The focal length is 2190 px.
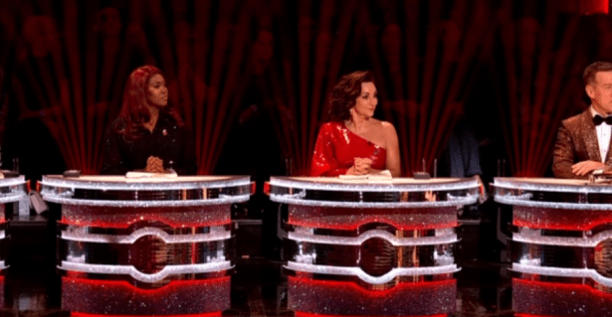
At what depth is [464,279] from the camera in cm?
1544

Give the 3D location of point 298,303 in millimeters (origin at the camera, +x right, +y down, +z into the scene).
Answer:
(-45, 811, 12252)

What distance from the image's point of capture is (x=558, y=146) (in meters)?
12.9

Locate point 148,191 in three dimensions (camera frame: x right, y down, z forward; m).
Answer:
(-0.84, 0.18, 11.71)

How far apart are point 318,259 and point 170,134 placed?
1955mm

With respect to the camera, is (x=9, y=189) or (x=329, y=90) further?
(x=329, y=90)

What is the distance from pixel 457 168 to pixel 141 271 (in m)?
5.92

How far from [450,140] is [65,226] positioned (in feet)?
19.0

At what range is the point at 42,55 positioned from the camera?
58.0 feet

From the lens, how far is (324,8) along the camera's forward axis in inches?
775

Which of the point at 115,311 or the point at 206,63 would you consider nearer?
the point at 115,311

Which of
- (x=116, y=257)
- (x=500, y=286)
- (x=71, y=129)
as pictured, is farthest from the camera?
(x=71, y=129)

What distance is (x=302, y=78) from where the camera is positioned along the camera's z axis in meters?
18.5

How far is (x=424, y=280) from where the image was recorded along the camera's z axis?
11952 mm

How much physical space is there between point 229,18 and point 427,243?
7699mm

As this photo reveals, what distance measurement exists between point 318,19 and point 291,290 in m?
7.61

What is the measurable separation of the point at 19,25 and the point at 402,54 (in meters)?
3.32

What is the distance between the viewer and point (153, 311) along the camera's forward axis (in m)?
11.8

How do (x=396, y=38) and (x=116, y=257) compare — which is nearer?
(x=116, y=257)

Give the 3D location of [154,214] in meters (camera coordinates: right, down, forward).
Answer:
(-0.81, 0.30, 11.77)

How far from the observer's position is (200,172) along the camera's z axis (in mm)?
18254

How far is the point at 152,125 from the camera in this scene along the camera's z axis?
1360cm

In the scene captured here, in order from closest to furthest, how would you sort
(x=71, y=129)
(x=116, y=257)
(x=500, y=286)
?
(x=116, y=257), (x=500, y=286), (x=71, y=129)
